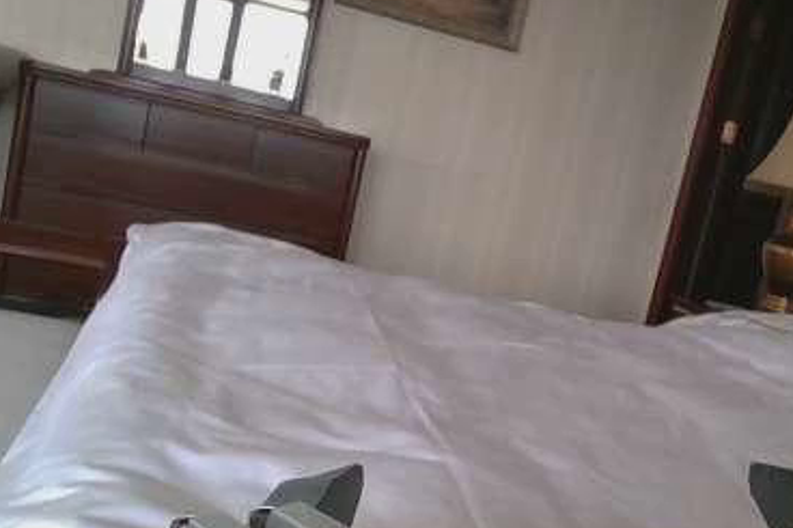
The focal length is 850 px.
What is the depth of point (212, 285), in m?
1.24
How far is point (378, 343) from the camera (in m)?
1.05
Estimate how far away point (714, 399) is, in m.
1.21
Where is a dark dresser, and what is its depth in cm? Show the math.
Pixel: (113, 151)
Opposite edges: (14, 140), (355, 191)
Size in pixels = √((355 − 14)² + (191 − 140)²) = 345 px
True size ≈ 114.0 cm
Distance = focal length × true size / size in pixels = 850 × 114.0 / 345 = 280.9 cm
